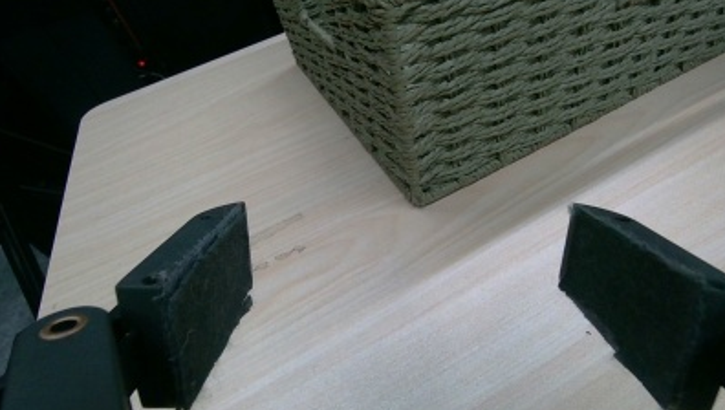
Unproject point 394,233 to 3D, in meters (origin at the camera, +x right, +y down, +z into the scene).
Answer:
(0.018, 0.016, 0.226)

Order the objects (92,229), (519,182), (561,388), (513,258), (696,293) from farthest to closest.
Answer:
(92,229) > (519,182) > (513,258) > (561,388) > (696,293)

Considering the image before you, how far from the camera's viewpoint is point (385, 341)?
182 millimetres

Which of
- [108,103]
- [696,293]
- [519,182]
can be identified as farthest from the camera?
[108,103]

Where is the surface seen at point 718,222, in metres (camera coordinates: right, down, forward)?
(0.172, 0.008, 0.186)

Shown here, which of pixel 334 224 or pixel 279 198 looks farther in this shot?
pixel 279 198

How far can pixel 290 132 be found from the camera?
32.4cm

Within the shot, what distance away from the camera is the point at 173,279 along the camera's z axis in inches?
2.66

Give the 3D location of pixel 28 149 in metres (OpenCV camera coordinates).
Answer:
(-0.912, -0.153, 1.089)

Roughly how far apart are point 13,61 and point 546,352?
1.514m

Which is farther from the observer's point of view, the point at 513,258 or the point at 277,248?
the point at 277,248

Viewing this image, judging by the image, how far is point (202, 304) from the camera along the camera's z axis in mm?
76

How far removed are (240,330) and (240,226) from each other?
5.13 inches

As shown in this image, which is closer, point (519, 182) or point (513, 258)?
point (513, 258)

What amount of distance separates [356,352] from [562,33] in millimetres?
194

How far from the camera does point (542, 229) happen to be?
8.09 inches

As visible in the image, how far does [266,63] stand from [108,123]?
174 millimetres

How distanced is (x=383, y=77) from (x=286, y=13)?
0.204 m

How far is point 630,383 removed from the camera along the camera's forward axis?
5.85 inches

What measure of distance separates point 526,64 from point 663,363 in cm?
17.4

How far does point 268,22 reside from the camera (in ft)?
4.623

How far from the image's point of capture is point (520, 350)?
0.166 meters

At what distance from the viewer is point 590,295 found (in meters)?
0.090
